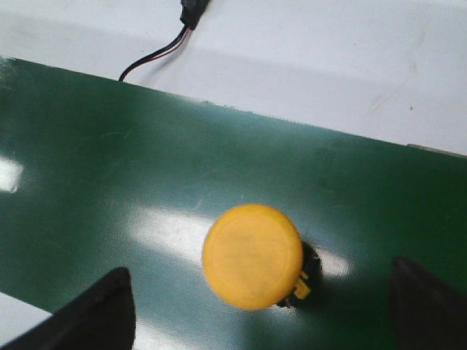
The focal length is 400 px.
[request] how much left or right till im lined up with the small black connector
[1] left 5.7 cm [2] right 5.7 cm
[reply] [1]
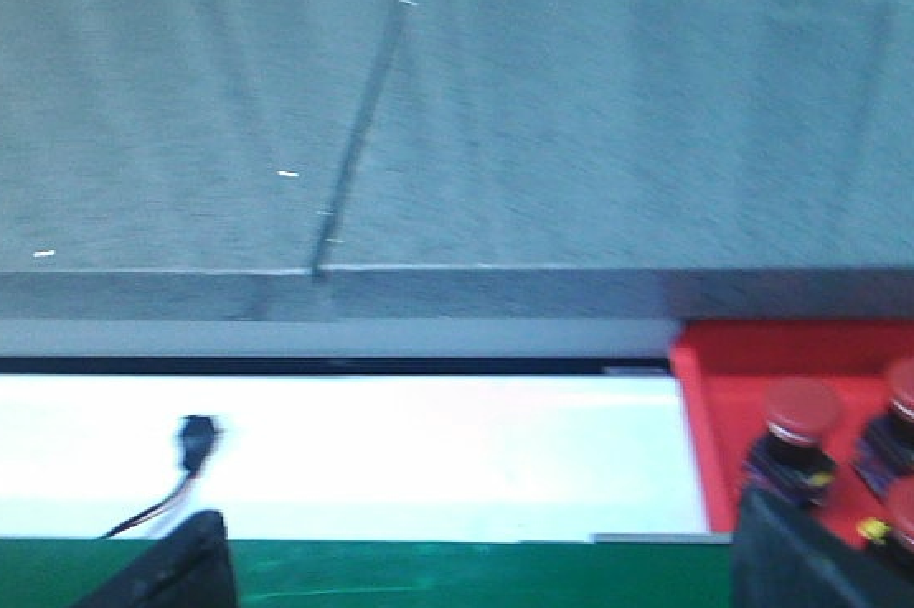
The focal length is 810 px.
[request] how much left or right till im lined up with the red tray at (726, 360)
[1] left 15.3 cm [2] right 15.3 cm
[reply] [2]
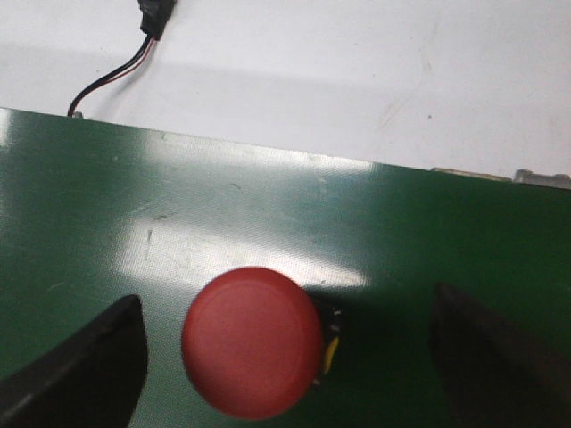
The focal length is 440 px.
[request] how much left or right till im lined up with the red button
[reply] Left 1.0 cm.
